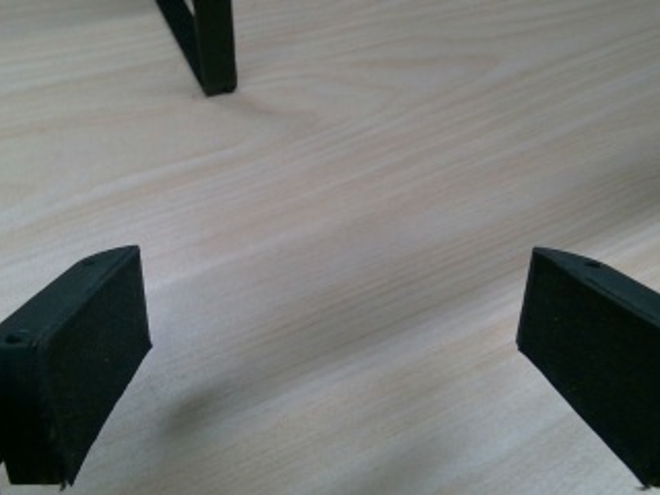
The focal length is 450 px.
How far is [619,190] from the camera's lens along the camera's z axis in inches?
8.25

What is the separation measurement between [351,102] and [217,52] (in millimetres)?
69

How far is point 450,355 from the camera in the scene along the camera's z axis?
0.157m

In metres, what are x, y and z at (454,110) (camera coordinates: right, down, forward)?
(0.062, -0.069, 0.230)

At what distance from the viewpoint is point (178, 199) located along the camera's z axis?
180 millimetres

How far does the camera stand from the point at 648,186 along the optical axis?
8.40 inches

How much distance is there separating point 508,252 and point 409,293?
1.86 inches

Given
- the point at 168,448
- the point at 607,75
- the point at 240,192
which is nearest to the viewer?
the point at 168,448

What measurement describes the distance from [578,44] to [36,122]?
0.306 meters

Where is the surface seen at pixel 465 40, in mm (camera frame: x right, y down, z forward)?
(80, -124, 273)

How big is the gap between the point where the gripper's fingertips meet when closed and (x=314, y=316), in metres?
0.049

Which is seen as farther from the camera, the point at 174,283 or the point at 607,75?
the point at 607,75

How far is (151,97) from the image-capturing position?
0.213 meters

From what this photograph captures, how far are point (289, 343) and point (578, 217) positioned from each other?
0.136 m

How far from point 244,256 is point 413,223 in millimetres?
69

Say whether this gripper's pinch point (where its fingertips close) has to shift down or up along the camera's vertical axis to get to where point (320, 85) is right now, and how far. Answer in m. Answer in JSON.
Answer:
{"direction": "up", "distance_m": 0.090}

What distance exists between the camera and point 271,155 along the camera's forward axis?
0.197 metres

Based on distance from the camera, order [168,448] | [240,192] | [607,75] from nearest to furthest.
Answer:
[168,448] < [240,192] < [607,75]

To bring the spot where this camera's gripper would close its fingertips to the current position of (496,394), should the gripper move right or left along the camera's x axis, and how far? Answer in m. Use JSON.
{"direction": "right", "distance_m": 0.054}

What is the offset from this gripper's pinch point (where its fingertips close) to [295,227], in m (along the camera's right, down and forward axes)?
(-0.014, -0.015, 0.063)

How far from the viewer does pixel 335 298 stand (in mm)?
163

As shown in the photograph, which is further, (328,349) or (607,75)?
(607,75)

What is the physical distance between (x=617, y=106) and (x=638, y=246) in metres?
0.095

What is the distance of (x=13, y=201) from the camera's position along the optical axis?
0.171 meters

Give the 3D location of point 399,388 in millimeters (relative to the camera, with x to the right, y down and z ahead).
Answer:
(22, 46, 149)

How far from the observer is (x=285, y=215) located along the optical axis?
17.9cm

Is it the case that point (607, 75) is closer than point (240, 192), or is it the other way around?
point (240, 192)
